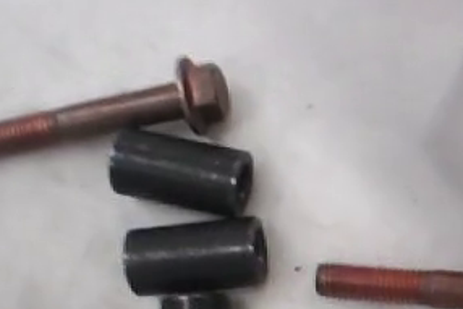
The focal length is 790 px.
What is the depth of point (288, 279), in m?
0.210
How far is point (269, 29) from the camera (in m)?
0.220
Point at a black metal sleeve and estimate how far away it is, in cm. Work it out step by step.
Position in the image: (165, 169)
Edge pixels: (111, 158), (252, 186)
Span in the image = sqrt((252 - 111)^2 + (186 - 158)^2) = 144 px
Real span ≈ 3.7 cm
Distance = focal length * real span / span in the image = 790 * 3.7 / 144 = 20.3 cm
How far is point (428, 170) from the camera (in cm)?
21.0
